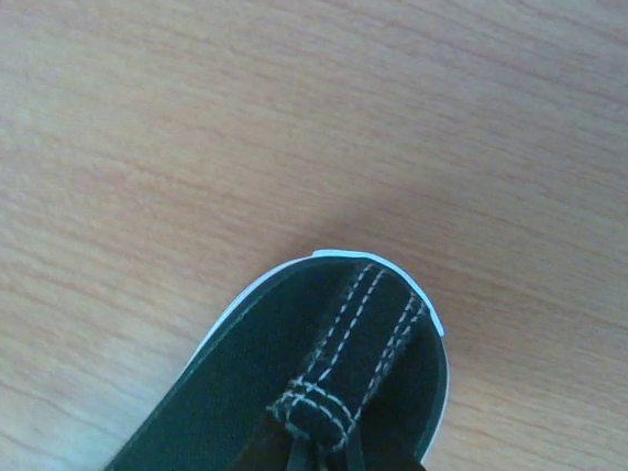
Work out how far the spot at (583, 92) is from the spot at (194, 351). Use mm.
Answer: Approximately 140 mm.
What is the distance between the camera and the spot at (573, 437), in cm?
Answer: 12.1 cm from the camera.
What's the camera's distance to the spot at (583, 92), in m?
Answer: Its depth is about 0.122 m.
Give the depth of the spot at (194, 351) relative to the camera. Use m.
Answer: It's 0.136 m away.
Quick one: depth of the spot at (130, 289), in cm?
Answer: Roughly 13.9 cm.
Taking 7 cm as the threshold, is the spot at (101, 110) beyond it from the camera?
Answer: yes
